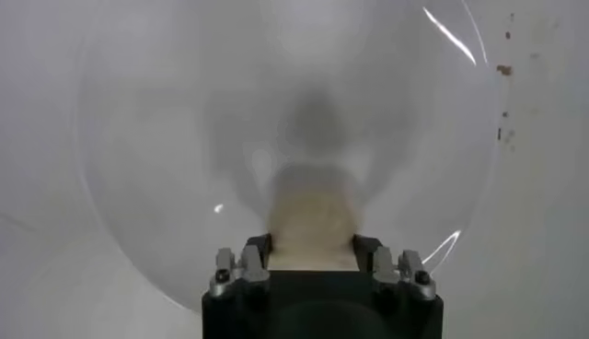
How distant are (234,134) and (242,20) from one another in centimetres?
8.4

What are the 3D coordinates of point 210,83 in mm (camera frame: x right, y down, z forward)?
(-66, -66, 228)

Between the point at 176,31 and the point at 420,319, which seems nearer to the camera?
the point at 420,319

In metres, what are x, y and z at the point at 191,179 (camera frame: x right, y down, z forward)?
(-0.082, 0.006, 0.234)

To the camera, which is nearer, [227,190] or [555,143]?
[227,190]

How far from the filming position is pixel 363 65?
0.24 metres

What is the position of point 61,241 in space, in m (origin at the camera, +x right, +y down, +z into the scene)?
(-0.183, 0.055, 0.231)

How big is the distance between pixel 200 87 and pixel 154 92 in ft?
0.11

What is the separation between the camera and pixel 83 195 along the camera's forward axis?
0.758 ft

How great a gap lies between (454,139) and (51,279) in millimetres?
343

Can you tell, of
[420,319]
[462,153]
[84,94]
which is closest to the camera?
[420,319]

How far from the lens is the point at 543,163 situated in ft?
0.90

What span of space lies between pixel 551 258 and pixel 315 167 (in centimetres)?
24.7

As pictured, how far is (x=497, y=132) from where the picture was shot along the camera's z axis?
0.27m

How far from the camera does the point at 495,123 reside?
26.1 cm

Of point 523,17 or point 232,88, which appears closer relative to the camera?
point 232,88

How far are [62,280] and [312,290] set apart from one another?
0.21 meters

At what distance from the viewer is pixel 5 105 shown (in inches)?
8.59

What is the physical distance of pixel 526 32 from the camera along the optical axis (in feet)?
0.85

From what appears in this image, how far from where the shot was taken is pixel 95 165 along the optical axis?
226mm

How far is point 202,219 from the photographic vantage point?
0.794 feet

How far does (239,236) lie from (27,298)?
16.8 centimetres

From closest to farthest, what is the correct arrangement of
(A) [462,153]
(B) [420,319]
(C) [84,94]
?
(B) [420,319]
(C) [84,94]
(A) [462,153]
